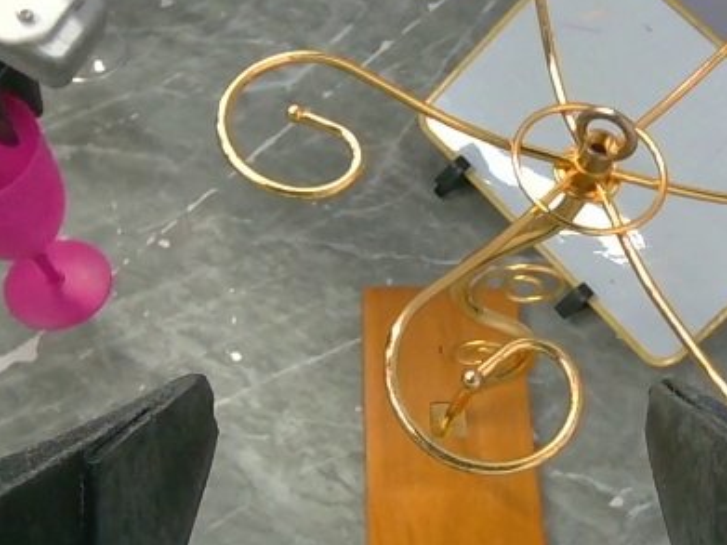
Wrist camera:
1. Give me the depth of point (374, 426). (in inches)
20.1 in
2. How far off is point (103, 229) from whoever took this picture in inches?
23.6 in
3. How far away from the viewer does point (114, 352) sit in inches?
21.7 in
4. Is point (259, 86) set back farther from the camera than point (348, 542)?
yep
